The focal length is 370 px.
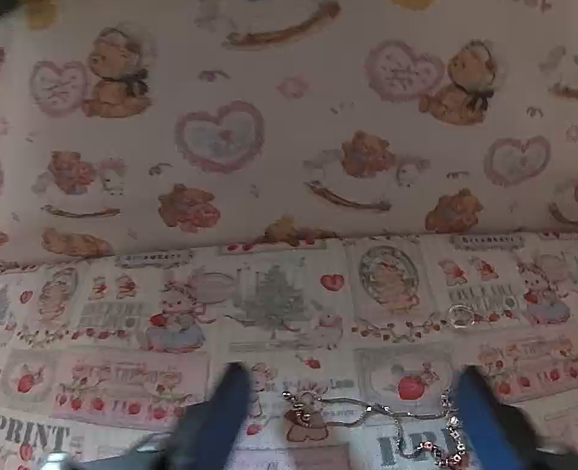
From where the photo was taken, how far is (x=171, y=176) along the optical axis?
6.16 inches

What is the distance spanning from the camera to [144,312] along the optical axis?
6.29 inches

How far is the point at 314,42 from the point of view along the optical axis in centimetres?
11.6

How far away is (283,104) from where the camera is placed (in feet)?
0.443

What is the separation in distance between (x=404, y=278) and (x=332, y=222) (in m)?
0.043

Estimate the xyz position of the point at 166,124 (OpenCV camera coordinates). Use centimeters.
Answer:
(-4.9, -4.4, 13.8)

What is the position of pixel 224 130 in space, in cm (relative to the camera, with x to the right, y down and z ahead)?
(-2.6, -4.1, 14.2)

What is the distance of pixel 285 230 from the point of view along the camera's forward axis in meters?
0.183

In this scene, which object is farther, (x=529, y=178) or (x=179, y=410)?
(x=529, y=178)

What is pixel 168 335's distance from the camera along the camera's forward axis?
15.2cm

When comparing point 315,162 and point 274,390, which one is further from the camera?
point 315,162

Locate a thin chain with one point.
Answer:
(387, 416)

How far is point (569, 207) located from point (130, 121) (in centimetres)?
22.6

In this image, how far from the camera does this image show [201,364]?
0.141 meters

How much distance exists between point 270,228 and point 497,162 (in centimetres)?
11.3

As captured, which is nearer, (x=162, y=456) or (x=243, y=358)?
(x=162, y=456)

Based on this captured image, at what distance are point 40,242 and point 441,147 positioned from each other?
0.212m

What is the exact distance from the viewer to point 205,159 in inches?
5.95
